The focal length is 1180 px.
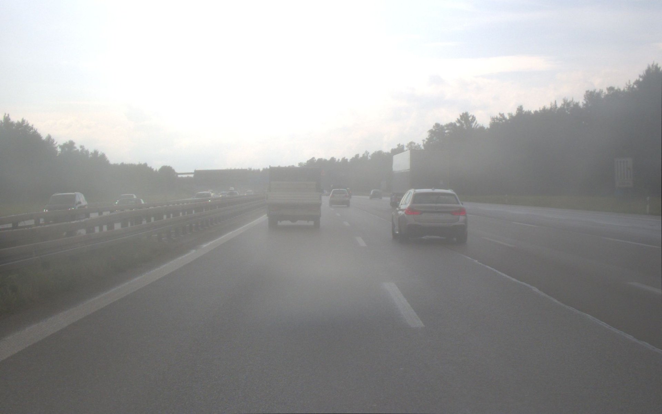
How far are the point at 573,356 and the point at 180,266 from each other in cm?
1284

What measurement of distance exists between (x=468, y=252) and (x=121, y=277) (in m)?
12.8

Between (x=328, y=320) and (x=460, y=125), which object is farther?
(x=460, y=125)

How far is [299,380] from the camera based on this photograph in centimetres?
926

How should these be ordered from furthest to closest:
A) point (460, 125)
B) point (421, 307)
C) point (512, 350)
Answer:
point (460, 125) → point (421, 307) → point (512, 350)

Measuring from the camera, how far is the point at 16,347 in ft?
35.6

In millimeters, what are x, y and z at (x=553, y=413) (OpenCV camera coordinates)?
(1496, 1390, 7860)

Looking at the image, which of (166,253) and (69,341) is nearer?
(69,341)

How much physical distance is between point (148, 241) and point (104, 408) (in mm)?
19217

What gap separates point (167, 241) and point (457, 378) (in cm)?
1892

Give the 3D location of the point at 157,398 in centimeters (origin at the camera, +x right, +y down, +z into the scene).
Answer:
(-121, 137, 832)

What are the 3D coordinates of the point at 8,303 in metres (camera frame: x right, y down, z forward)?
(-3.77, 1.18, 13.87)

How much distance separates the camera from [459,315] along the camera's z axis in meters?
13.9

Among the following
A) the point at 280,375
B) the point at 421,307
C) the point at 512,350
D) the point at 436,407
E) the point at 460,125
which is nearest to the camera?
the point at 436,407

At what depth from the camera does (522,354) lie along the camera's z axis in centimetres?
1066

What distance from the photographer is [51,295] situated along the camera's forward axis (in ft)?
51.8

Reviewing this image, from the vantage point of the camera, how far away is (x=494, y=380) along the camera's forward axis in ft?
30.4

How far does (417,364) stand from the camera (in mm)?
10114

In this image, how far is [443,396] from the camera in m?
8.52

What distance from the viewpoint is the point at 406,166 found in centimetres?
7528

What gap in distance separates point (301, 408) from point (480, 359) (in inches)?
99.3

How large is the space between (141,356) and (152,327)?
6.49 ft

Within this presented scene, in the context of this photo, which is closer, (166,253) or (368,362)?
(368,362)
